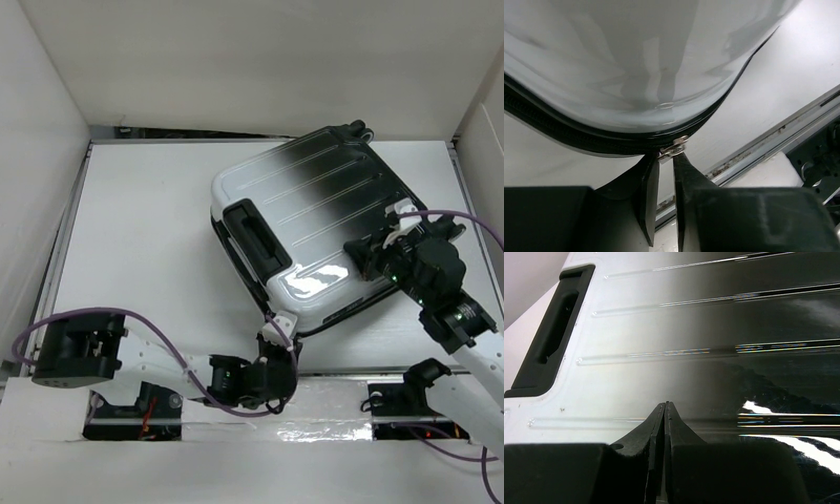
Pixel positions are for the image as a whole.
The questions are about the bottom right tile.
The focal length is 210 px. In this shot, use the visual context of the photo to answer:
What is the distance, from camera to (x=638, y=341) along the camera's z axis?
0.784 feet

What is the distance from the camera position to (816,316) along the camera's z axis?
20.5 centimetres

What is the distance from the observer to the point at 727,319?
0.230m

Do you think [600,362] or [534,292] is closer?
[600,362]

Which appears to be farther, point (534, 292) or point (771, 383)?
point (534, 292)

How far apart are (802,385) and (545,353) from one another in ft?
0.942

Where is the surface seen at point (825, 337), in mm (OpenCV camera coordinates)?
(142, -39, 192)

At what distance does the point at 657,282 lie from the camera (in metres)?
0.276

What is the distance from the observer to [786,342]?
20.0cm

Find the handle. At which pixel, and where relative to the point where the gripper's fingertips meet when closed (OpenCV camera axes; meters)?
(551, 336), offset (-0.153, -0.076, 0.119)

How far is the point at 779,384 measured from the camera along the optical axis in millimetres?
183

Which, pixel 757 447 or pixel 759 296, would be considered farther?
pixel 759 296

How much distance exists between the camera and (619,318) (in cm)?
26.1

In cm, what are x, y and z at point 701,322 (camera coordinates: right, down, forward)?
(3.2, -6.4, 23.4)

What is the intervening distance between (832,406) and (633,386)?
17.3cm

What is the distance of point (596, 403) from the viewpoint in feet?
0.691

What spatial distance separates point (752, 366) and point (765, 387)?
0.024 meters

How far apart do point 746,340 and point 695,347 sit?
5.3 centimetres
